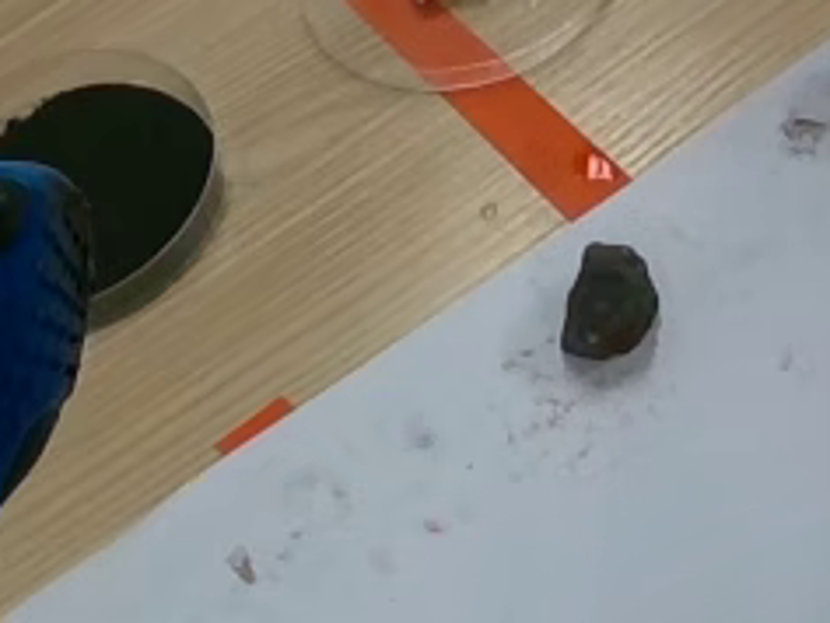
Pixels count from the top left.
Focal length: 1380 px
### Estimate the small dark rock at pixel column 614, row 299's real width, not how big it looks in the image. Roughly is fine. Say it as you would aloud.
two centimetres

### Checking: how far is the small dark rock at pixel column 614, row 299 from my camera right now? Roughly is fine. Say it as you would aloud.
thirty-one centimetres

